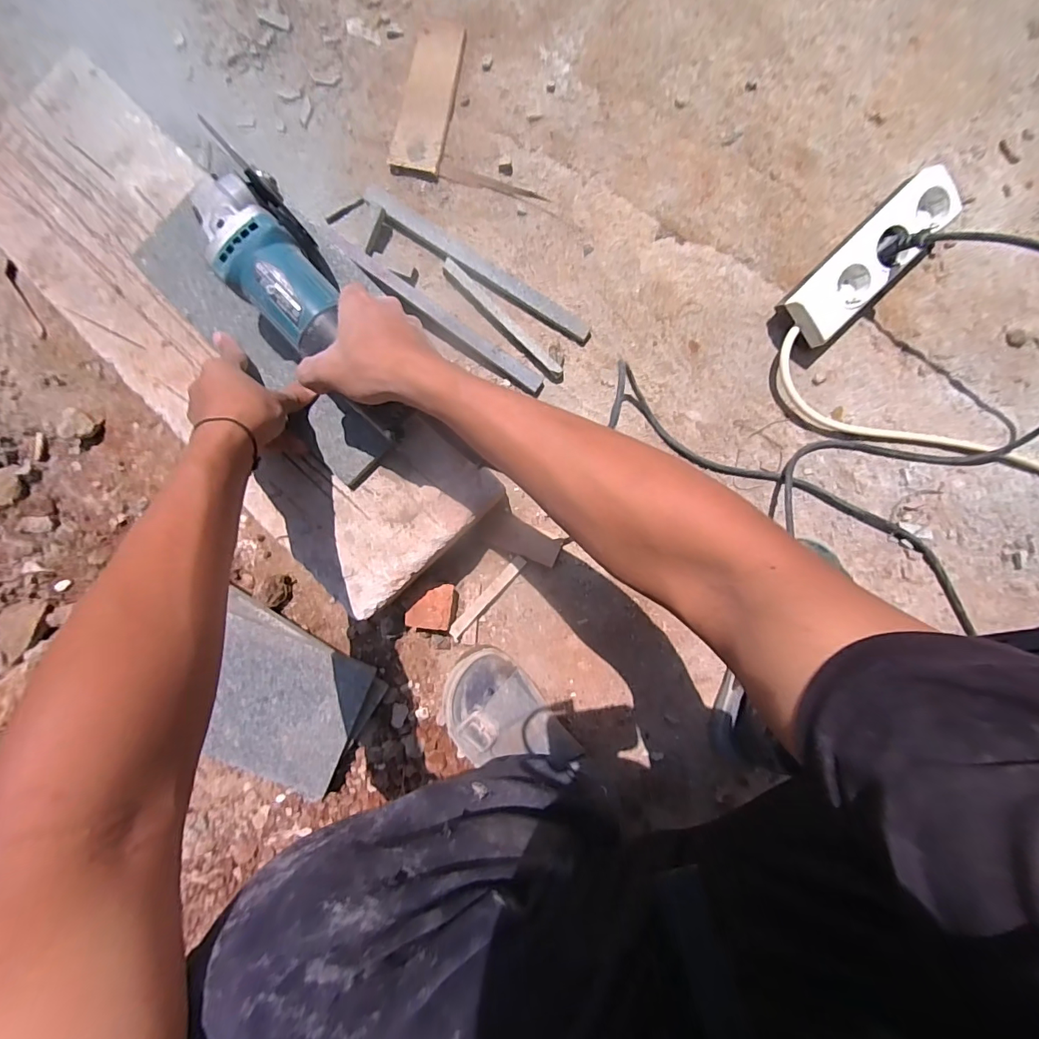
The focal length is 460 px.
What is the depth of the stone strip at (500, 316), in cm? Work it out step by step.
Endpoints: (443, 261), (561, 381)
True size ~ 19.2 cm
Apparent size = sqrt((561 - 443)**2 + (381 - 261)**2) = 168 px
Depth = focal length * true size / apparent size = 460 * 19.2 / 168 = 52.6 cm
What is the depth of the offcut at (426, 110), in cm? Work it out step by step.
Endpoints: (444, 23), (411, 173)
True size ~ 17.6 cm
Apparent size = sqrt((444 - 411)**2 + (173 - 23)**2) = 154 px
Depth = focal length * true size / apparent size = 460 * 17.6 / 154 = 52.6 cm
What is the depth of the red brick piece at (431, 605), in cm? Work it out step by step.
Endpoints: (406, 611), (456, 611)
True size ~ 5.8 cm
Apparent size = 456 - 406 = 50 px
Depth = focal length * true size / apparent size = 460 * 5.8 / 50 = 53.4 cm
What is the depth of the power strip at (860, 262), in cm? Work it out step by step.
Endpoints: (798, 329), (953, 179)
True size ~ 22.9 cm
Apparent size = sqrt((953 - 798)**2 + (329 - 179)**2) = 216 px
Depth = focal length * true size / apparent size = 460 * 22.9 / 216 = 48.8 cm
